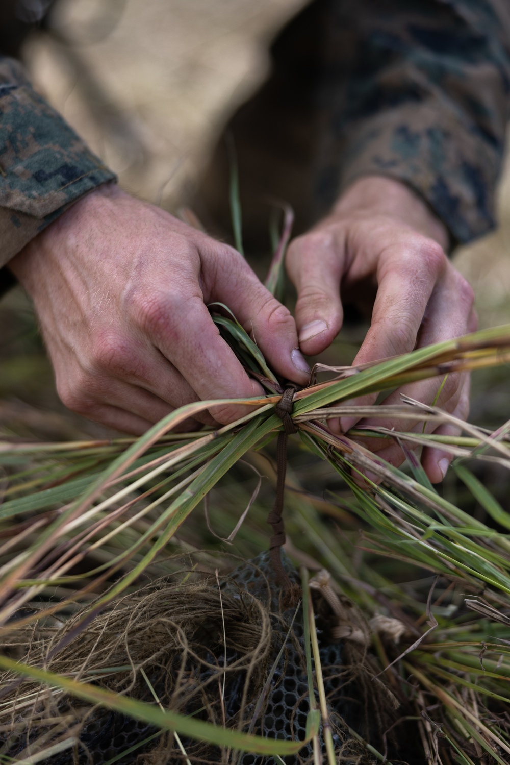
The brown paracord — depth, in centimetres? Roughly is fine. 28 centimetres
